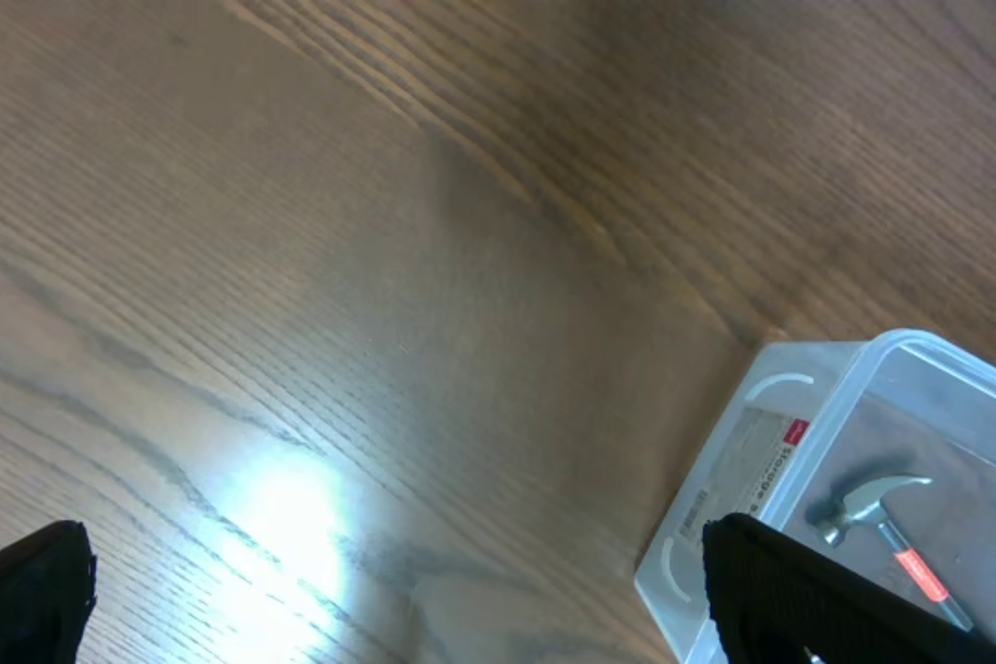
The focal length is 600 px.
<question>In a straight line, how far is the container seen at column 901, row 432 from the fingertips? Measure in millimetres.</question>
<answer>371 millimetres</answer>
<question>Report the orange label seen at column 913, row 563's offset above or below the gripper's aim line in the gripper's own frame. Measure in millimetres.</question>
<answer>193 millimetres down</answer>
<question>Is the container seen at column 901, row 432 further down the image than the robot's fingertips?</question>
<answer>No</answer>
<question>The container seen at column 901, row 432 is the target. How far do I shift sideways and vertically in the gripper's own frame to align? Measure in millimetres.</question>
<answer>277 millimetres right, 129 millimetres down</answer>
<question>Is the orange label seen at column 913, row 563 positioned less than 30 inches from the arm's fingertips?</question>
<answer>Yes</answer>
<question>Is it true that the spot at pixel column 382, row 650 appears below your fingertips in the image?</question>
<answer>Yes</answer>
